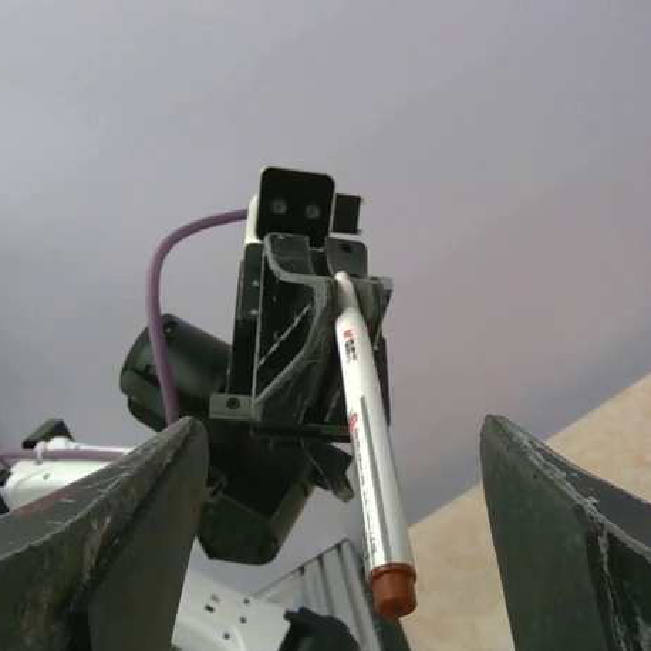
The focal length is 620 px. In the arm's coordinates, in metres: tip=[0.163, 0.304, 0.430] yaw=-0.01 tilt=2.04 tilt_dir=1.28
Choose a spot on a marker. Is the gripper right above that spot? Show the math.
Marker: at (388, 540)
Spot straight below the gripper: (364, 462)
Offset right in the picture ~ 0.001 m
Offset up in the picture ~ -0.020 m
Picture right, in the arm's axes = (cos(yaw), sin(yaw)) = (cos(-0.01), sin(-0.01)) = (1.000, -0.010)
Picture up, in the arm's axes = (-sin(yaw), cos(yaw)) = (0.010, 1.000)
Move = offset right * picture right + offset up * picture up = 0.001 * (1.000, -0.010) + (-0.020) * (0.010, 1.000) = (0.001, -0.020) m
New position = tip + move = (0.163, 0.304) + (0.001, -0.020) = (0.164, 0.284) m
Length of the move = sqrt(0.001**2 + (-0.020)**2) = 0.02002 m
Lined up (within 0.02 m)? 0.02002 >= 0.02, so no
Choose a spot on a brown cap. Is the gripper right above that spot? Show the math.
Brown cap: at (393, 579)
Spot straight below the gripper: (364, 462)
Offset right in the picture ~ -0.001 m
Offset up in the picture ~ -0.028 m
Picture right, in the arm's axes = (cos(yaw), sin(yaw)) = (cos(-0.01), sin(-0.01)) = (1.000, -0.010)
Picture up, in the arm's axes = (-sin(yaw), cos(yaw)) = (0.010, 1.000)
Move = offset right * picture right + offset up * picture up = -0.001 * (1.000, -0.010) + (-0.028) * (0.010, 1.000) = (-0.001, -0.028) m
New position = tip + move = (0.163, 0.304) + (-0.001, -0.028) = (0.162, 0.276) m
Length of the move = sqrt((-0.001)**2 + (-0.028)**2) = 0.028 m
Lined up (within 0.02 m)? 0.028 >= 0.02, so no
